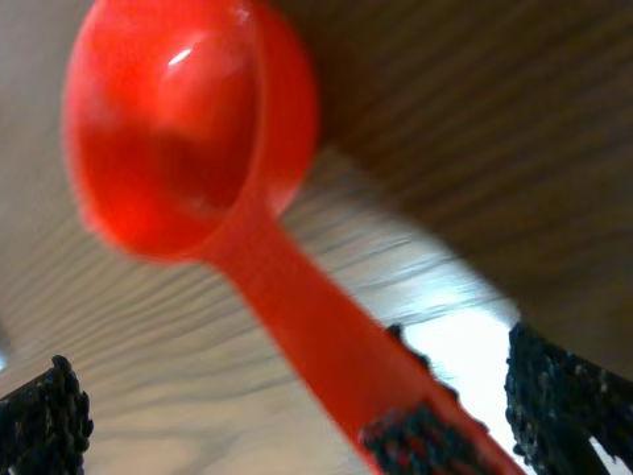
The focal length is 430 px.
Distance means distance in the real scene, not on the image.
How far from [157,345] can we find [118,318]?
22 mm

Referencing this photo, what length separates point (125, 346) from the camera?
173mm

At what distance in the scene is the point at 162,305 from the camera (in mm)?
156

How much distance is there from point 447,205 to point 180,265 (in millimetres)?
92

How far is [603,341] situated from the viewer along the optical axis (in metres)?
0.098

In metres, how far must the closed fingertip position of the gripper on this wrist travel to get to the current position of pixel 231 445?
0.085

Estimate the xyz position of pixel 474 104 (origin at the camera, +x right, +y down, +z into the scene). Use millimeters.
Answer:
(34, -29, 95)

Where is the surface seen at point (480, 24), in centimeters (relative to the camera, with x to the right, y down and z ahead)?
(3.4, -4.4, 9.0)

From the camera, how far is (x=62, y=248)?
0.566 ft

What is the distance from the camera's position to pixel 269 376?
5.64 inches

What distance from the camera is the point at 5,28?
15.1 centimetres

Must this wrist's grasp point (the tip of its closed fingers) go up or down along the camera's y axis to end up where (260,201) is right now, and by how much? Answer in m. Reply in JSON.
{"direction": "up", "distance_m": 0.042}

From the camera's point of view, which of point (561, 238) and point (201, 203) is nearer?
point (561, 238)

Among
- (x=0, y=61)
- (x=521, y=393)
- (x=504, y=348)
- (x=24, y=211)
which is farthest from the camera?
(x=24, y=211)

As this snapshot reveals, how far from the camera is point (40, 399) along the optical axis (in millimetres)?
80

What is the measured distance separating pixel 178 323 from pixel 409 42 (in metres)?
0.119

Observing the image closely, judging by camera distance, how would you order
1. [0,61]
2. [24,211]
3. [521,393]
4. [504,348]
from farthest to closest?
[24,211] → [0,61] → [504,348] → [521,393]

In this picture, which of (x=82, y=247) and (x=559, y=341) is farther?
(x=82, y=247)

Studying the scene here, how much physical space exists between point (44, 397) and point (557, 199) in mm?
114

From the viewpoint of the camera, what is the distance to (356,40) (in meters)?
0.101

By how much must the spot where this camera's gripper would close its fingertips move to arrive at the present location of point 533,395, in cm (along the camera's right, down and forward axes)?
(4.8, -0.5, -1.2)

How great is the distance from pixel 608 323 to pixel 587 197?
0.028 m

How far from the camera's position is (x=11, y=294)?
0.663ft

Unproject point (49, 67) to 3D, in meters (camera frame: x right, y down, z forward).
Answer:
(-0.097, -0.062, 0.147)

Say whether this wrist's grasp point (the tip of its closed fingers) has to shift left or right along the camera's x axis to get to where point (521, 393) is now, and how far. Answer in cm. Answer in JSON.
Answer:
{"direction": "right", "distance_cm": 4.8}

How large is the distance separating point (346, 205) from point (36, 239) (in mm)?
148
